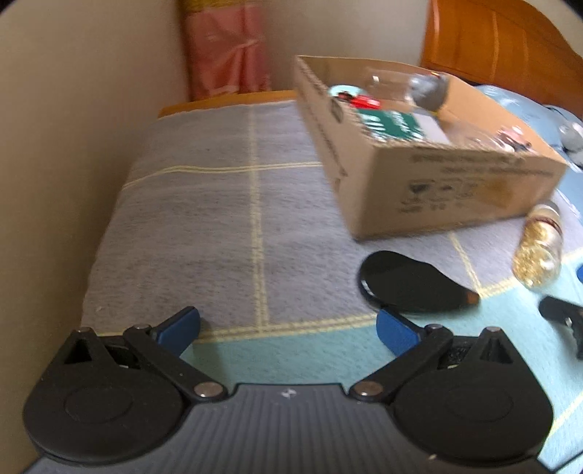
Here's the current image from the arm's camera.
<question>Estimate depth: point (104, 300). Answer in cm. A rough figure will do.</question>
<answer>15 centimetres.</answer>
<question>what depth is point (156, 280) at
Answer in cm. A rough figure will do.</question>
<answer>16 centimetres.</answer>
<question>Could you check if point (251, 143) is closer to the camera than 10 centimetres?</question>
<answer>Nope.</answer>
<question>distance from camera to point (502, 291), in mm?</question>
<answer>157 millimetres.</answer>
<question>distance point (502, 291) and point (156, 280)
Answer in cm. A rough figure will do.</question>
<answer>25 centimetres.</answer>
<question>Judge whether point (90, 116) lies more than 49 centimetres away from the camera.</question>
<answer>Nope.</answer>
